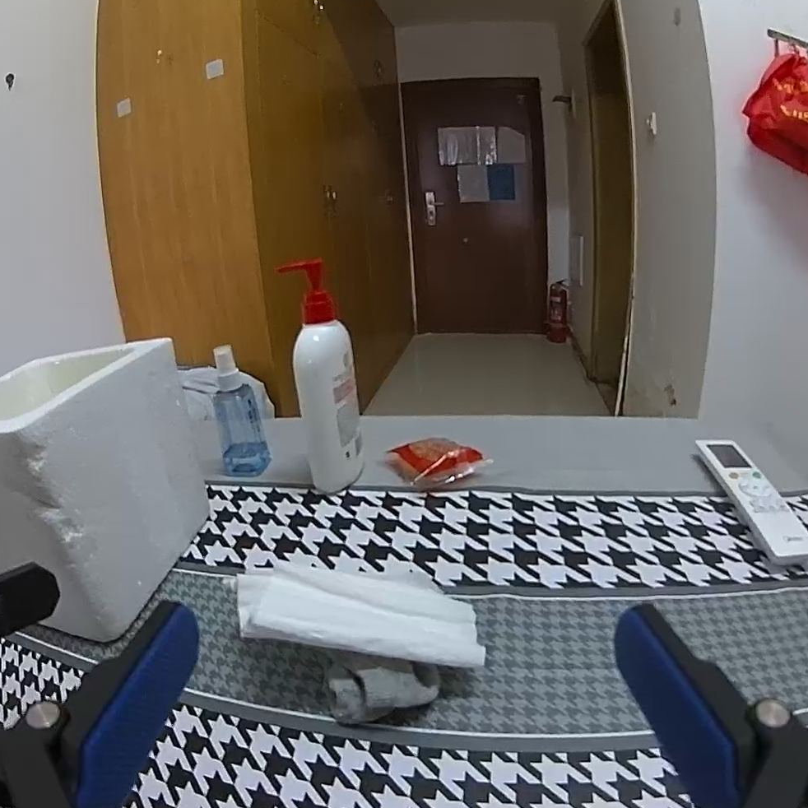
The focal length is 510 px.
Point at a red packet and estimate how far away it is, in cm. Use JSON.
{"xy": [436, 459], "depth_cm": 43.5}
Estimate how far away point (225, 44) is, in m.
1.04
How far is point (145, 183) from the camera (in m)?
1.29
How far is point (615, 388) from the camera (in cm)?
258.2
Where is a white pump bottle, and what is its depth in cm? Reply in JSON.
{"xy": [327, 404], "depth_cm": 41.0}
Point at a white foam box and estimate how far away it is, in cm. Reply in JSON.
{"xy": [68, 478], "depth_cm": 24.8}
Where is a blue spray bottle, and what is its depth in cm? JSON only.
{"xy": [239, 429], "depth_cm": 47.1}
